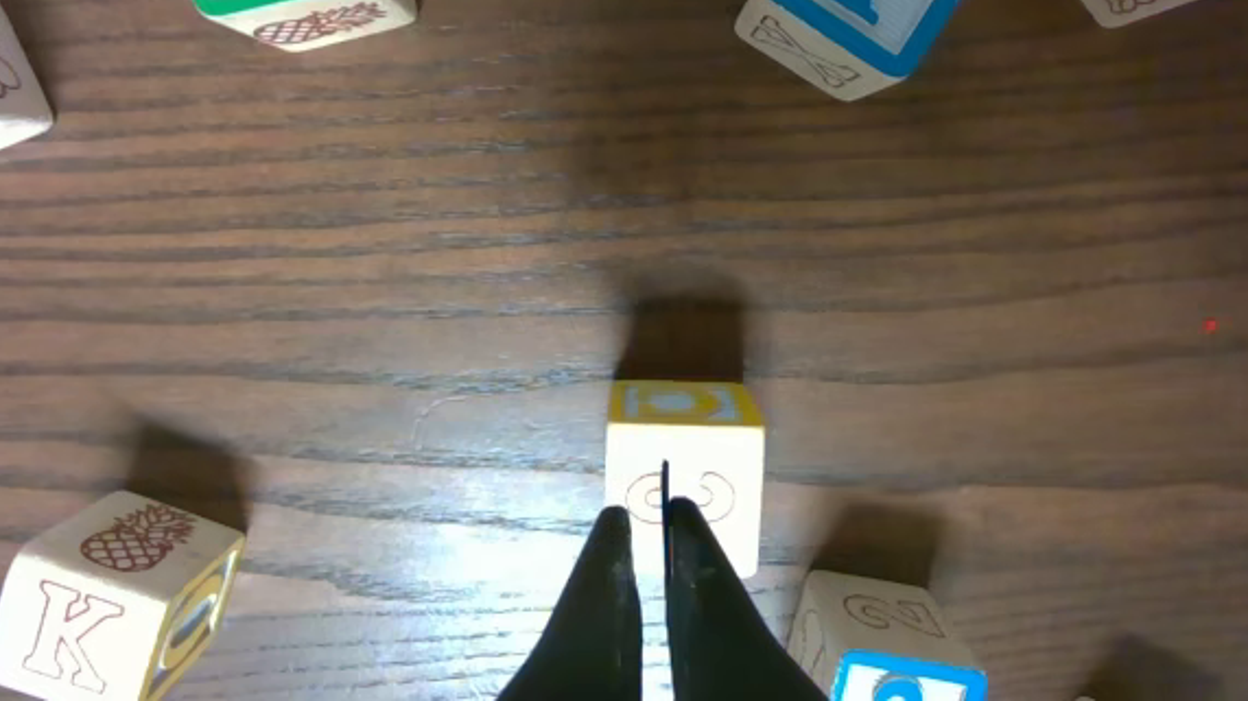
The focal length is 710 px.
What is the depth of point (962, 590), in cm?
16.6
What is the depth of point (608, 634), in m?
0.062
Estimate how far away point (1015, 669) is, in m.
0.170
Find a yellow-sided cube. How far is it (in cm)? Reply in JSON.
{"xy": [685, 459], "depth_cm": 13.0}
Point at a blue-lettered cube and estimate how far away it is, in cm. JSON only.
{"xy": [881, 654], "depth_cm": 13.7}
